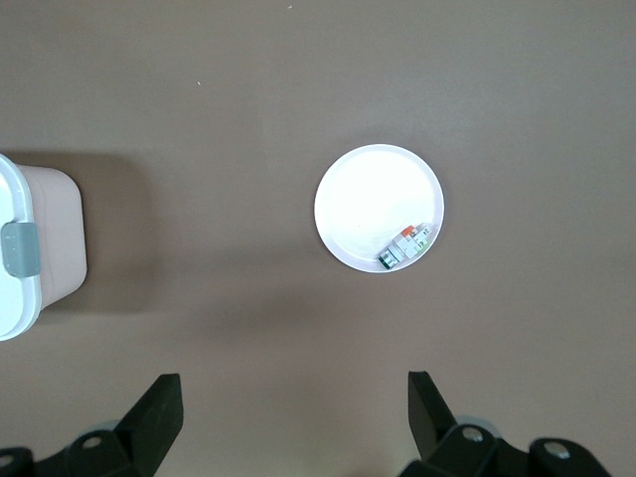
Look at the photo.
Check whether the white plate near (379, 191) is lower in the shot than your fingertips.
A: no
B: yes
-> A
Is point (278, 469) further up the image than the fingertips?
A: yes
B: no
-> B
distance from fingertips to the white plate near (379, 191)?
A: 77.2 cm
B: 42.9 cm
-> B
